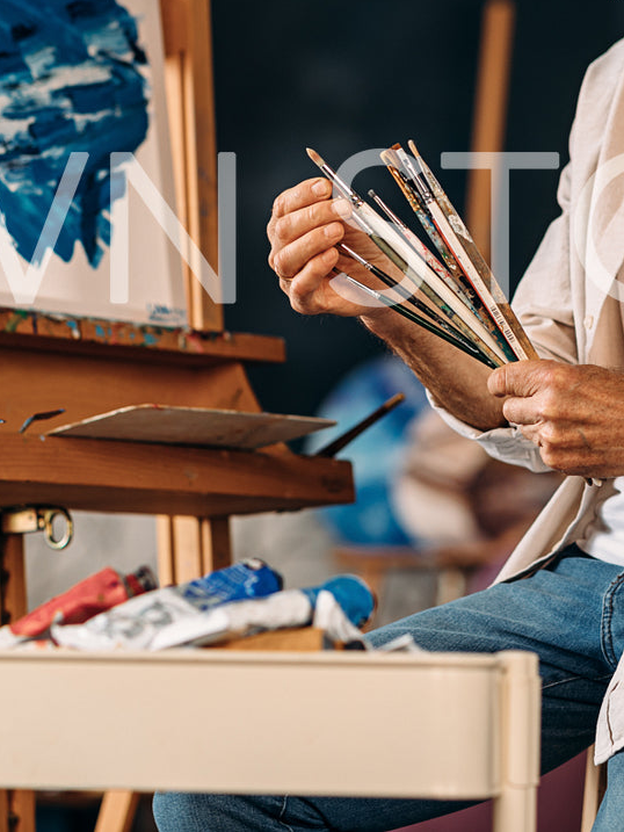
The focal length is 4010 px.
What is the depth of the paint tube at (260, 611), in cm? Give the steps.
Edge pixels: (148, 647), (371, 596)
True size ≈ 15.9 cm
Size in pixels = sqrt((371 - 148)^2 + (647 - 596)^2) = 229 px
Distance from the camera = focal length * true size / size in pixels = 4010 * 15.9 / 229 = 278.4 cm
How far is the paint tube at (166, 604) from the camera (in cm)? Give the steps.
Edge pixels: (68, 646), (276, 571)
True size ≈ 15.3 cm
Size in pixels = sqrt((276 - 68)^2 + (646 - 571)^2) = 221 px
Distance from the camera = focal length * true size / size in pixels = 4010 * 15.3 / 221 = 277.6 cm
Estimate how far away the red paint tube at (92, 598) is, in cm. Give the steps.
Edge pixels: (11, 632), (151, 568)
True size ≈ 10.7 cm
Size in pixels = sqrt((151 - 11)^2 + (632 - 568)^2) = 154 px
Distance from the camera = focal length * true size / size in pixels = 4010 * 10.7 / 154 = 278.6 cm
